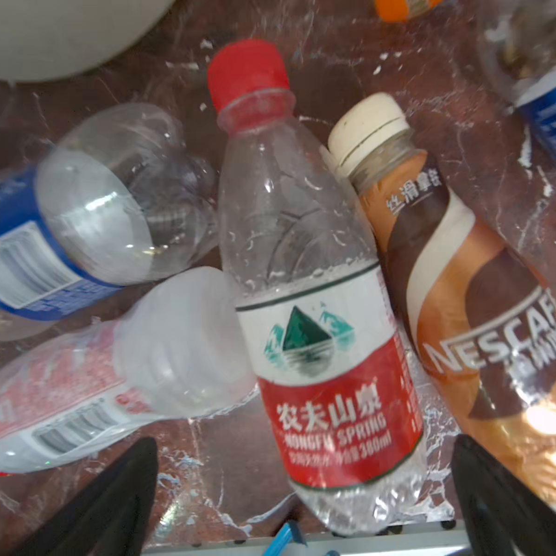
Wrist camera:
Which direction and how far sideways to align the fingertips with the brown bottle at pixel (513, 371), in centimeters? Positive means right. 7.4
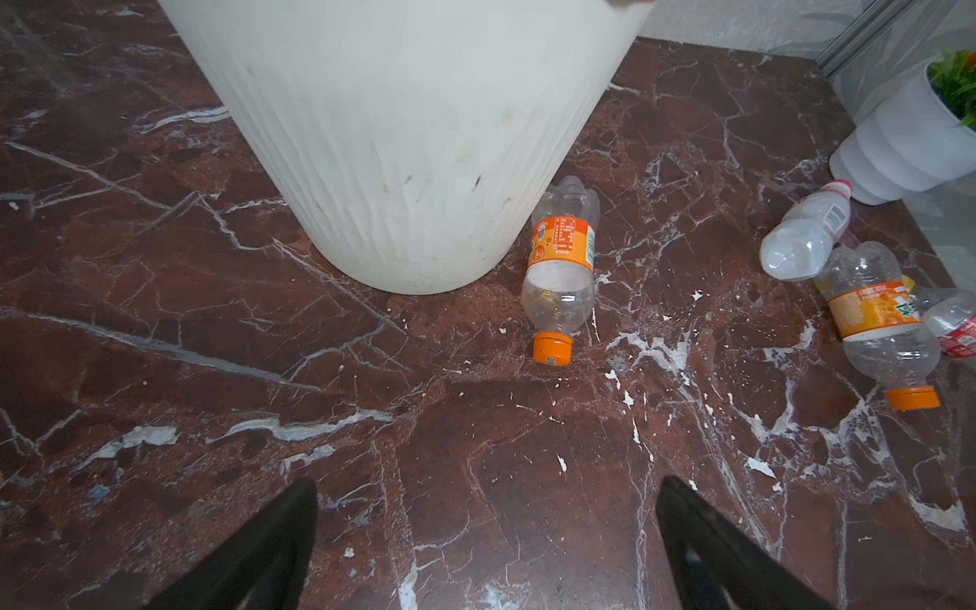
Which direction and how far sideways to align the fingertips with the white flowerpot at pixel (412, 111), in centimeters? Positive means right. -2.7
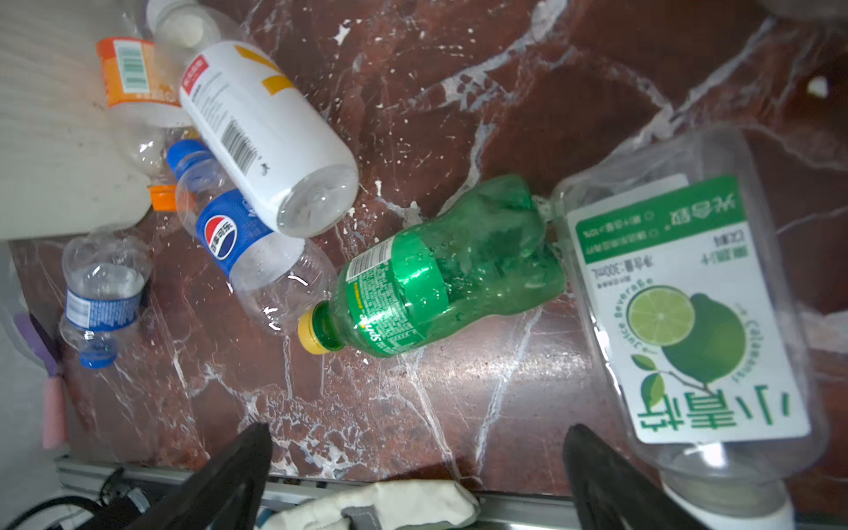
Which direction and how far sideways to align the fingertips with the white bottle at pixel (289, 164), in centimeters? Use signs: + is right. -6.6
